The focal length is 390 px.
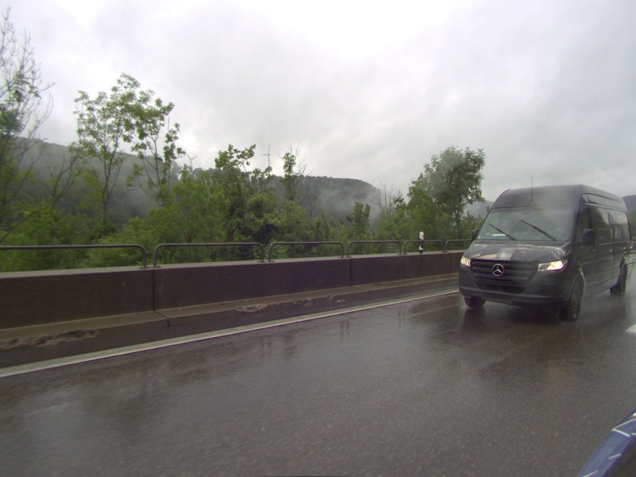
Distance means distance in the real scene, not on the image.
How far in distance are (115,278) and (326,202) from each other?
40.1ft

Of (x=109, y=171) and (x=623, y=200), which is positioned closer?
(x=623, y=200)

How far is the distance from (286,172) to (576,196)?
17.8m

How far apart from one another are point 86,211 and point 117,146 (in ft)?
10.8

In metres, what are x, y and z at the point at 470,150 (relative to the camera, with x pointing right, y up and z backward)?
(8.92, 4.98, -23.28)

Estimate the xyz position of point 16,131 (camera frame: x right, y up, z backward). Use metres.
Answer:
(-12.13, 4.14, -15.54)

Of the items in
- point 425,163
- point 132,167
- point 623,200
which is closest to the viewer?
point 623,200

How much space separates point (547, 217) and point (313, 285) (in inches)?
215

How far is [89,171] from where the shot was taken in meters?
16.4

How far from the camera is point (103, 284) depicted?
6171 millimetres

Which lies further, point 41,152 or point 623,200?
point 41,152

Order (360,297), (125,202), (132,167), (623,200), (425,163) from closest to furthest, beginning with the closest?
1. (360,297)
2. (623,200)
3. (125,202)
4. (132,167)
5. (425,163)

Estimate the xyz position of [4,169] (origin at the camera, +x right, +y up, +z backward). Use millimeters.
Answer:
(-11663, 2476, -14336)

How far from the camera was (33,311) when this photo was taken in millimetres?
5554

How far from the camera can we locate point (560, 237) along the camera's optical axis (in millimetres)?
7338

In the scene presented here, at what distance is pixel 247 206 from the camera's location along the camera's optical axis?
17.1 meters

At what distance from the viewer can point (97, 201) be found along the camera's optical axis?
57.0 feet

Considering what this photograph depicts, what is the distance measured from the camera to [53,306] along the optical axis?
5.74 metres

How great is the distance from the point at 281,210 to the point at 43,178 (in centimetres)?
930

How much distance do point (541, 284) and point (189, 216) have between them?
32.3ft

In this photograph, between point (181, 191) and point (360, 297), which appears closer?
point (360, 297)

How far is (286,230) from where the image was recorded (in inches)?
637

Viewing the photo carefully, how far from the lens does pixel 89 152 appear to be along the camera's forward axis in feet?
54.4
